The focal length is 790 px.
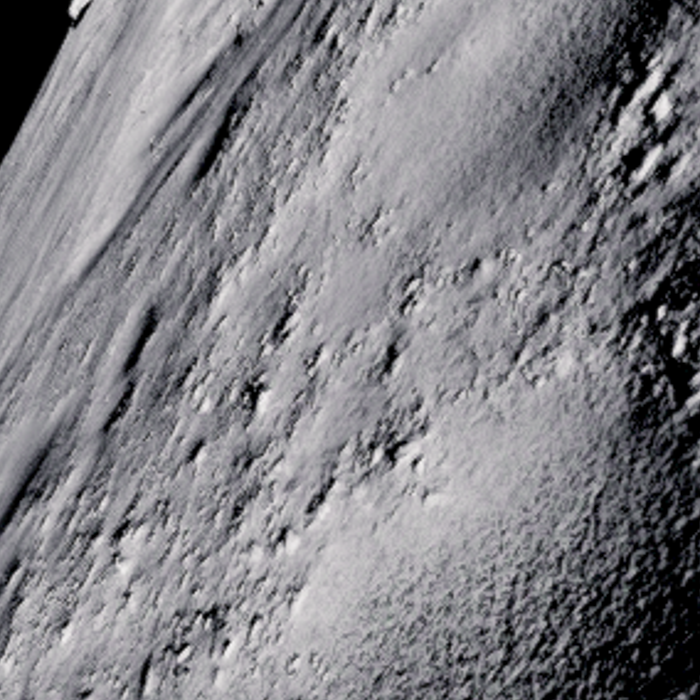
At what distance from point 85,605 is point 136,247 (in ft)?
9.02

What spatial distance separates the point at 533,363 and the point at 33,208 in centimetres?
1428

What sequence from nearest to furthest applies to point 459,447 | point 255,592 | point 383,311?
point 459,447 < point 255,592 < point 383,311

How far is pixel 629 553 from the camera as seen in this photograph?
48.8 inches

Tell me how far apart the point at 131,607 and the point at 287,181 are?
1.73 m

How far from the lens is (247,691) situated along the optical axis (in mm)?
1777

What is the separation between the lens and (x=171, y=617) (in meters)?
2.22

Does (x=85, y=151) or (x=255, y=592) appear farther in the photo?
(x=85, y=151)

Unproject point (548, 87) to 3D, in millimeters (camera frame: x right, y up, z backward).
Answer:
(459, 630, -2025)

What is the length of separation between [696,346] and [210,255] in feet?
8.31

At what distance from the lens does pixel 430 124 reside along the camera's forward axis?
243 cm

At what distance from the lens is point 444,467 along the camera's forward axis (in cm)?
164

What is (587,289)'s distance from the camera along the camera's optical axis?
158 cm

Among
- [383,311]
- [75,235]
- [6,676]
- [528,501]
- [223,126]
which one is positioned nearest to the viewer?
[528,501]

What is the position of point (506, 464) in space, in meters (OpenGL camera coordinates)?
(0.28, -0.22, -1.52)

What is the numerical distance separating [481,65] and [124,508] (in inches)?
76.8

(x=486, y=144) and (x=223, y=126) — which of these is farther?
(x=223, y=126)

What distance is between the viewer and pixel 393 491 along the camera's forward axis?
1728mm

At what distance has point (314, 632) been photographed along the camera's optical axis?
170 centimetres

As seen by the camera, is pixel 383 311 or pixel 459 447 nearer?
pixel 459 447

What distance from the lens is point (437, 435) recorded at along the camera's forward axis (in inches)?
67.3

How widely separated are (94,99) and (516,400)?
1325 centimetres

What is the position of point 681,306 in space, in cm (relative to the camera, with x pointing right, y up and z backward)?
(53, 7, -140)
